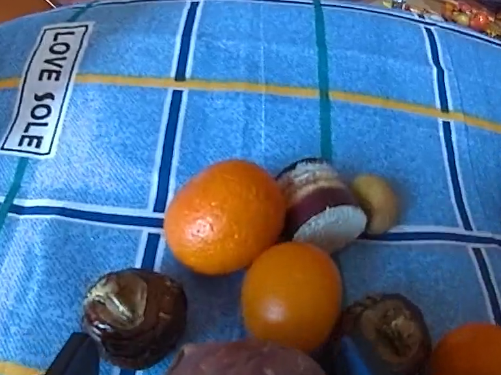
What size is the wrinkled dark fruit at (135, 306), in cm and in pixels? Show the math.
Actual size: about 3.4 cm
Edge pixels: (135, 269), (135, 368)
Apparent size = 368 - 269 = 99 px
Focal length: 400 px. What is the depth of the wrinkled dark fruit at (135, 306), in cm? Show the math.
Distance = focal length * actual size / apparent size = 400 * 3.4 / 99 = 13.7 cm
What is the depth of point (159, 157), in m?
0.190
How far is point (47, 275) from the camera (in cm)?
15.5
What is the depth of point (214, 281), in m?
0.156
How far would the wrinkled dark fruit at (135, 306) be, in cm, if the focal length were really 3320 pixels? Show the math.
Distance = focal length * actual size / apparent size = 3320 * 3.4 / 99 = 114.0 cm
